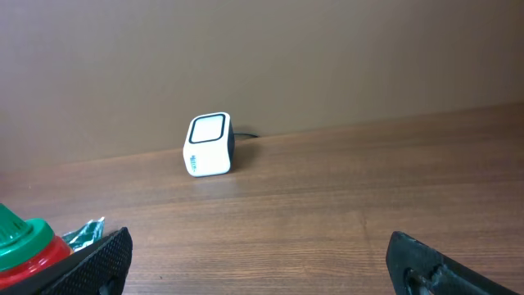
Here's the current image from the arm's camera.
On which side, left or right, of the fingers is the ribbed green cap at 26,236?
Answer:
Left!
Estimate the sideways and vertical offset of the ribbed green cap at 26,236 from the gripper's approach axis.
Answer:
22.6 centimeters to the left, 11.4 centimeters down
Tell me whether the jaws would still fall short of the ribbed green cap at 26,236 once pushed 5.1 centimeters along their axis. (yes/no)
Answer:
yes
